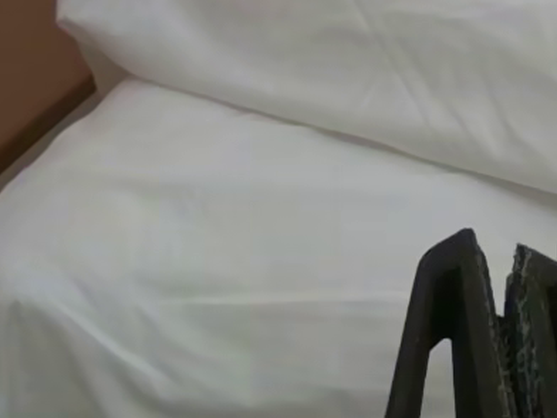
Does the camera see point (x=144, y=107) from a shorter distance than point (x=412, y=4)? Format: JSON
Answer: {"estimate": false}
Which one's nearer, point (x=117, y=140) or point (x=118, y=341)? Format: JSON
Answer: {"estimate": "point (x=118, y=341)"}
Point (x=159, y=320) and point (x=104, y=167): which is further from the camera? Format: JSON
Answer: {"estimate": "point (x=104, y=167)"}
